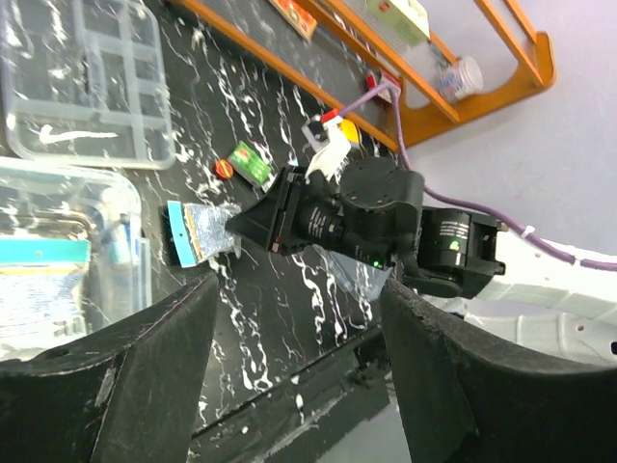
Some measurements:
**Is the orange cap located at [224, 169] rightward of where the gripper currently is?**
No

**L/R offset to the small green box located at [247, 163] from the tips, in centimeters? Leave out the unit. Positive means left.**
7.4

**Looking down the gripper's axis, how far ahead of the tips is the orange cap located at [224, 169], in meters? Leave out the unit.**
0.305

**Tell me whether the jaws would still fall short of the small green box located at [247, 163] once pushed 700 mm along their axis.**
No

